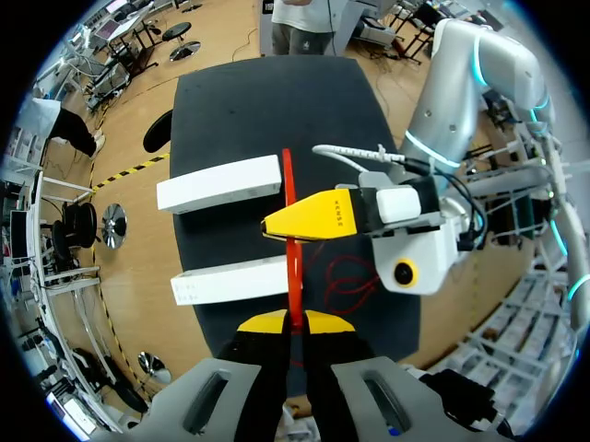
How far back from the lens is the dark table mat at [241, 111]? ~480 mm.
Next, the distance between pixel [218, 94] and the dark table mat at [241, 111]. ~117 mm.
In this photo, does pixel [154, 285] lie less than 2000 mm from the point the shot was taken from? Yes.
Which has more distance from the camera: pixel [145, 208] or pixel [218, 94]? Pixel [145, 208].
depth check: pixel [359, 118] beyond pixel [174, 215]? Yes.
